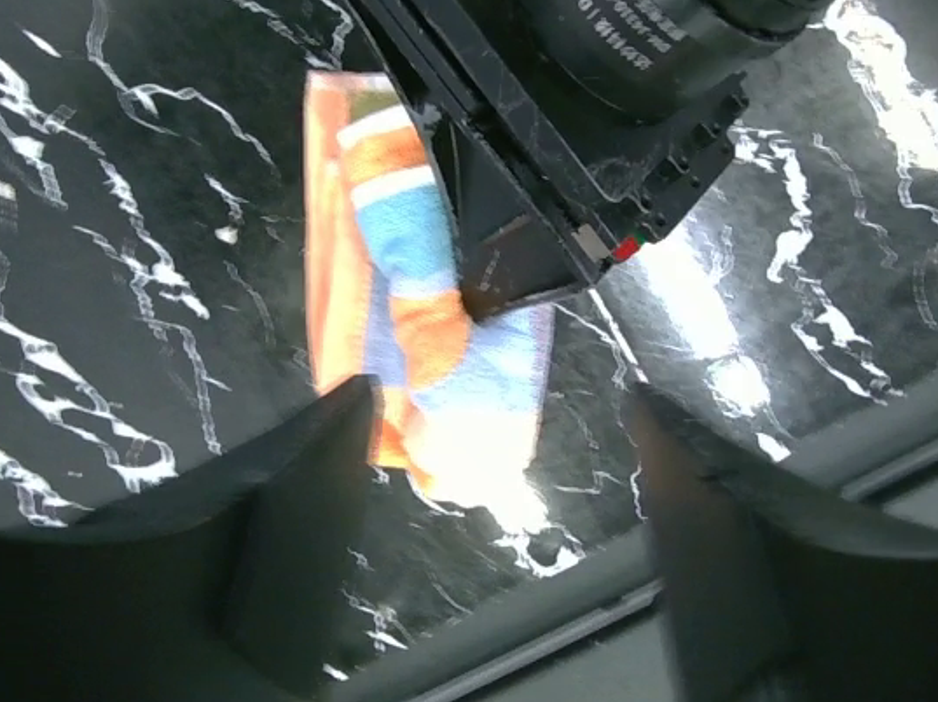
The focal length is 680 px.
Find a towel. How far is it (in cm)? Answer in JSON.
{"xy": [463, 381], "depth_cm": 23.4}
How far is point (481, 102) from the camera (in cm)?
15.9
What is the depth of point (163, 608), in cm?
5.8
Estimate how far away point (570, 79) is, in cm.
14.7
